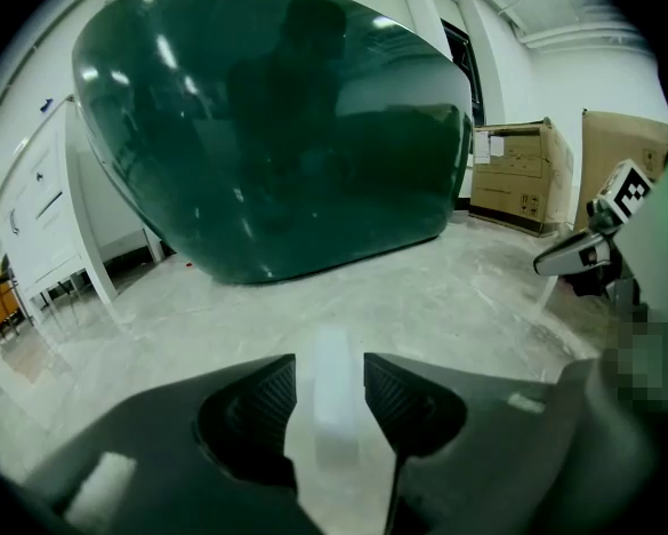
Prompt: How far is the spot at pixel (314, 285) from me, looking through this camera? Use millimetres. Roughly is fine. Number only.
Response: 341

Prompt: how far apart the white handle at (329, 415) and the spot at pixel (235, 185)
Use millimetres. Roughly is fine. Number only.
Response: 291

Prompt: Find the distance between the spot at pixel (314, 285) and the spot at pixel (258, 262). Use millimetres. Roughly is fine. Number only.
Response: 116

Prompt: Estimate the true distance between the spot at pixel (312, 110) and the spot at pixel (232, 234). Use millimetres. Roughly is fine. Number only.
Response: 217

